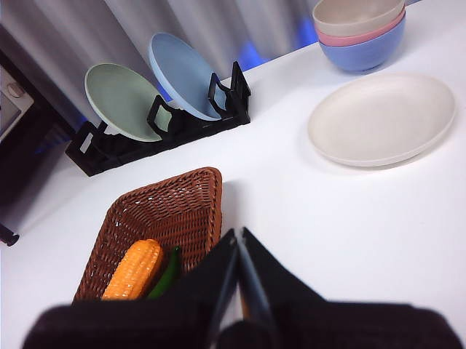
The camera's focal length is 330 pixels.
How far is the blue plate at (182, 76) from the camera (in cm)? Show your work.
Physical span ≈ 19.1 cm
Opposite edges: (153, 35), (219, 118)
Apparent span = √((219 − 153)² + (118 − 35)²) = 106 px
Depth = focal length × physical span / apparent span = 330 × 19.1 / 106 = 59.5 cm
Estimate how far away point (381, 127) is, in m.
0.487
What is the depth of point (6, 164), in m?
0.708
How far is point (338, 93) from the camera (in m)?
0.552
